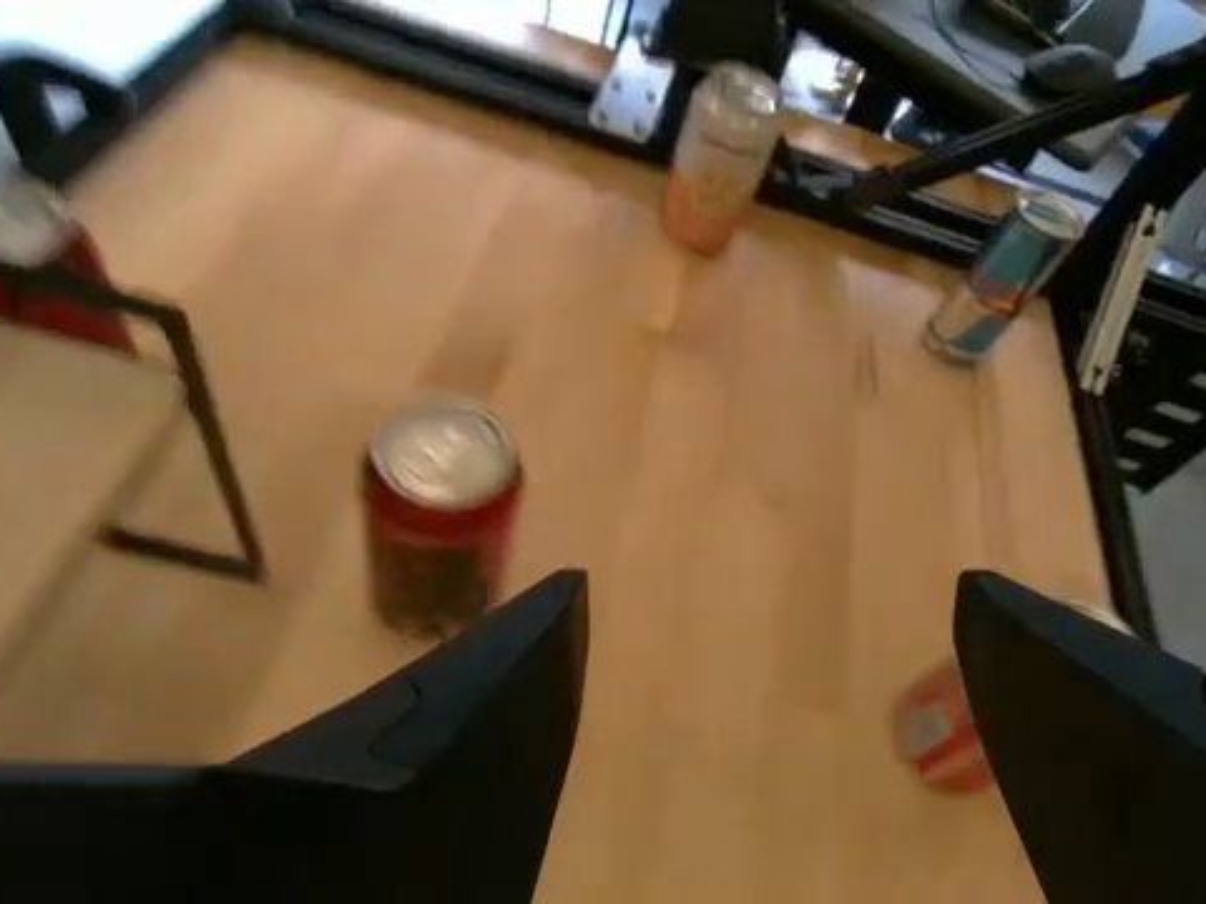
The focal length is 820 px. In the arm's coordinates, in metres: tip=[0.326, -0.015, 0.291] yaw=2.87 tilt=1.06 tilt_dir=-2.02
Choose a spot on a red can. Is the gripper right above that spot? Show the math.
Red can: pixel (3, 222)
Going straight down, the gripper lands: below the picture
Error right in the picture ≈ -0.252 m
Error up in the picture ≈ 0.229 m
Picture right, in the arm's axes = (cos(yaw), sin(yaw)) = (cos(2.87), sin(2.87)) = (-0.963, 0.268)
Picture up, in the arm's axes = (-sin(yaw), cos(yaw)) = (-0.268, -0.963)
Move = error right × picture right + error up × picture up = -0.252 × (-0.963, 0.268) + 0.229 × (-0.268, -0.963) = (0.181, -0.288) m
New position = tip + move = (0.326, -0.015) + (0.181, -0.288) = (0.507, -0.303) m
Distance to move = √(0.181² + (-0.288)²) = 0.340 m
Lined up (within 0.02 m)? 0.340 ≥ 0.02, so no
